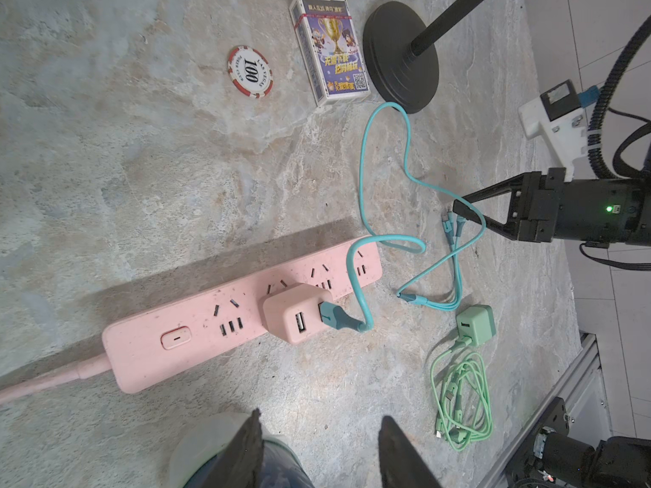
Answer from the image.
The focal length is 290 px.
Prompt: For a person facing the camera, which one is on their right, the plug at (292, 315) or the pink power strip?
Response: the pink power strip

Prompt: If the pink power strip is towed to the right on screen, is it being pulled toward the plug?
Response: yes

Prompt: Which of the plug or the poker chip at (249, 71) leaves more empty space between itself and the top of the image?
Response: the plug

